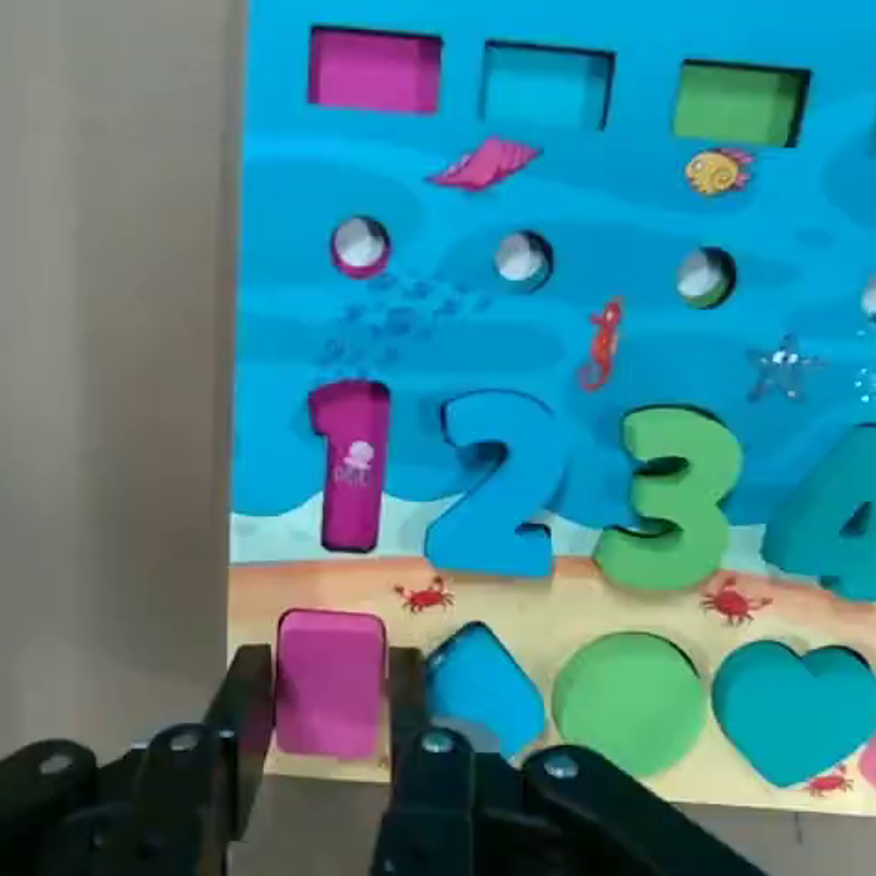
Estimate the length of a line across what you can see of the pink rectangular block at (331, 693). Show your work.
Real size ≈ 3.3 cm
Edges: (331, 611), (331, 757)
Size in the image = 757 − 611 = 146 px
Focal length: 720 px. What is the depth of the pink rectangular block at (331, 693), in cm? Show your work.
Depth = focal length × real size / size in the image = 720 × 3.3 / 146 = 16.3 cm
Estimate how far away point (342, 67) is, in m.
0.144
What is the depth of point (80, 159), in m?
0.149
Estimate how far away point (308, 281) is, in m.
0.153
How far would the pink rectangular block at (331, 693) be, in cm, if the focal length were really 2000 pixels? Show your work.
Depth = focal length × real size / size in the image = 2000 × 3.3 / 146 = 45.2 cm
